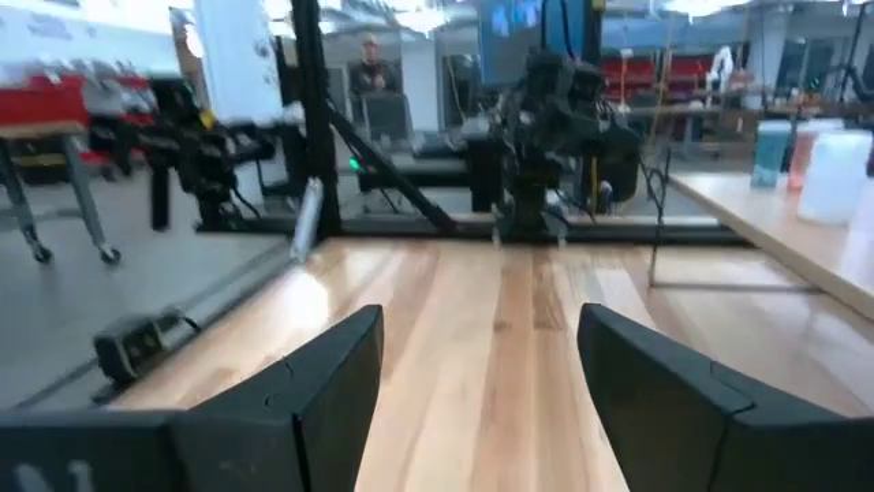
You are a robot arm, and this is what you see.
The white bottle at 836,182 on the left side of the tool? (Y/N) N
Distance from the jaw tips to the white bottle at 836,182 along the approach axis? around 22.1 cm
